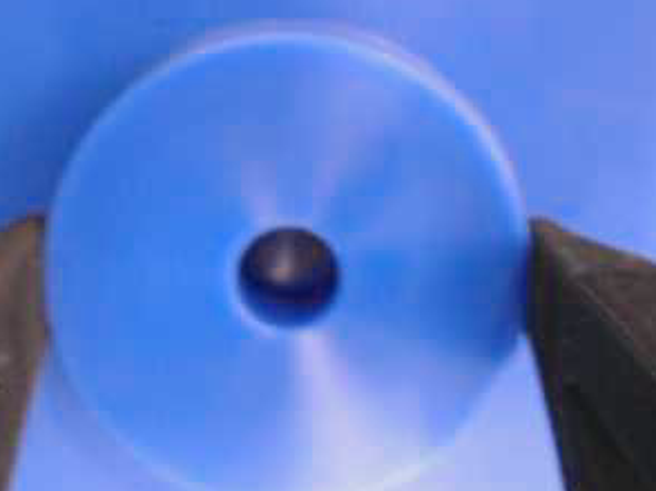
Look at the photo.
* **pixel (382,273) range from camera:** 14.7 cm.
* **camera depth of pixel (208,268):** 14.7 cm.
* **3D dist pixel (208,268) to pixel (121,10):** 3.0 cm.
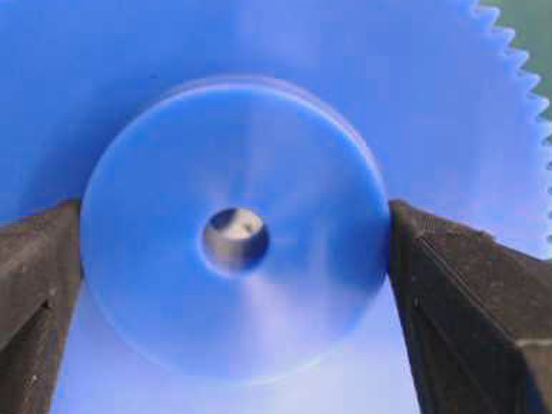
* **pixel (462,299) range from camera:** 11.6 cm.
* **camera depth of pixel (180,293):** 16.0 cm.
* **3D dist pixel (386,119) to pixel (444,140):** 1.1 cm.
